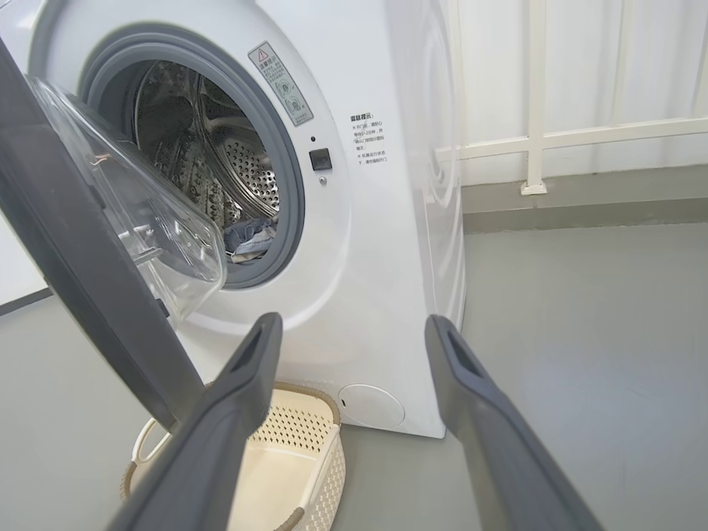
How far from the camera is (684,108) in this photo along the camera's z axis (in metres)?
0.905

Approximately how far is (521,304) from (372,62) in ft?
2.067

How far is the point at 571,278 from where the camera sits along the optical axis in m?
0.801

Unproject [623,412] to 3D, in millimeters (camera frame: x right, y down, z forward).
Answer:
(390, 213, 520)

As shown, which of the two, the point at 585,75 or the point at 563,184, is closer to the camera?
the point at 585,75

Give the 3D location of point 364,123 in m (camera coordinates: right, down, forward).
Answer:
(0.010, -0.129, 0.325)

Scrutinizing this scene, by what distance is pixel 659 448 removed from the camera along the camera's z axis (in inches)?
18.35

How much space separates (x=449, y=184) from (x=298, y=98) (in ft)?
1.010

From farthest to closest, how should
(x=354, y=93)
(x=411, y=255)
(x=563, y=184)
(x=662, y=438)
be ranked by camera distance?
(x=563, y=184), (x=662, y=438), (x=411, y=255), (x=354, y=93)

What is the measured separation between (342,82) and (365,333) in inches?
11.44

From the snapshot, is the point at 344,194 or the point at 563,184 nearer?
the point at 344,194

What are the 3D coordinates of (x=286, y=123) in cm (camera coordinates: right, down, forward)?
(-7.0, -14.7, 36.5)

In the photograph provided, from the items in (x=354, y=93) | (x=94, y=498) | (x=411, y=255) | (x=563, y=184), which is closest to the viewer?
(x=354, y=93)

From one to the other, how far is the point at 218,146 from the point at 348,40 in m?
0.497

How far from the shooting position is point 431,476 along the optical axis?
50.2cm

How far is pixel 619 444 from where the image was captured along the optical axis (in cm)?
48.3

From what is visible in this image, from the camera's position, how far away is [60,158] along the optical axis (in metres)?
0.175

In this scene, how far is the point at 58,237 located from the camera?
0.180m

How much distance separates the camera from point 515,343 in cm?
68.0

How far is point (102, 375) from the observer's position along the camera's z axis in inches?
34.46

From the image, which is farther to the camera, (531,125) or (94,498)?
(531,125)

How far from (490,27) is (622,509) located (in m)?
1.018

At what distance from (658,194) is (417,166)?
0.903 meters
